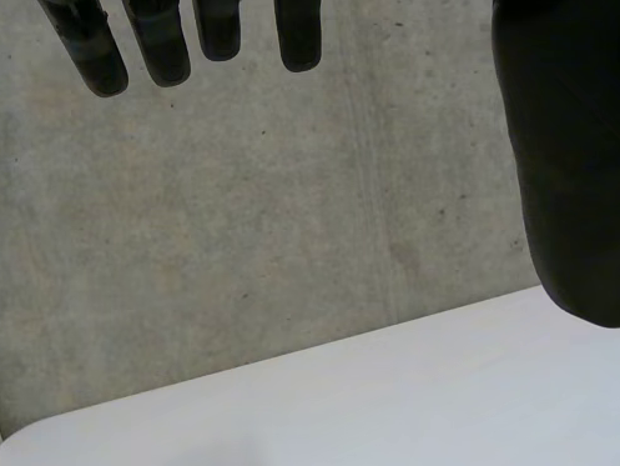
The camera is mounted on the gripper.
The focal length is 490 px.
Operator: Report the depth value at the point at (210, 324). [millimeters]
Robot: 695 millimeters.
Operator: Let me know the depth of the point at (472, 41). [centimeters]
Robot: 68.6 centimeters.
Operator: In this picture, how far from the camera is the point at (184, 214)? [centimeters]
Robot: 66.0 centimeters.
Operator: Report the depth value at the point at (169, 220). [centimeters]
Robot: 65.8 centimeters.
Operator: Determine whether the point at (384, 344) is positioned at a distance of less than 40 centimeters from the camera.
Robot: No.
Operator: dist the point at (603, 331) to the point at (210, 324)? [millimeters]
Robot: 510 millimeters.
